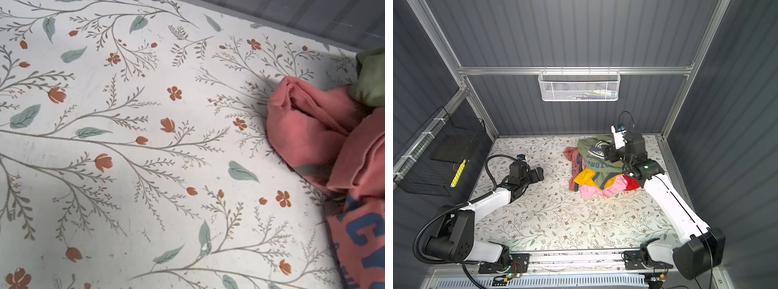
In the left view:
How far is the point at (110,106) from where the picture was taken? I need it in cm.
Roughly 24.3 cm.
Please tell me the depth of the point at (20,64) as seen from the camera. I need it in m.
It's roughly 0.225 m from the lens.
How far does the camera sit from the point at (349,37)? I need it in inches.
Depth: 19.5 in.
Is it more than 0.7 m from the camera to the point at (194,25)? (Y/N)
N
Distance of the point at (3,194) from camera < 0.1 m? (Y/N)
N
